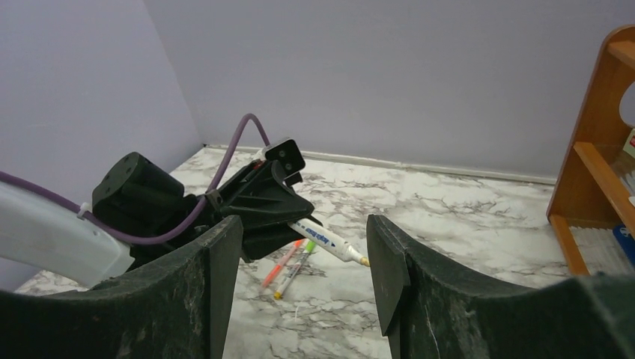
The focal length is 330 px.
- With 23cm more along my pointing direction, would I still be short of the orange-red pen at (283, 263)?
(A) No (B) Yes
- A
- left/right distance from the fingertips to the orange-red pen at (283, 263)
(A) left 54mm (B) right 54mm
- A
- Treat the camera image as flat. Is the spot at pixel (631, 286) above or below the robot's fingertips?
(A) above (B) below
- B
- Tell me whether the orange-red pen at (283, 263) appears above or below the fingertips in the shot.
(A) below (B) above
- A
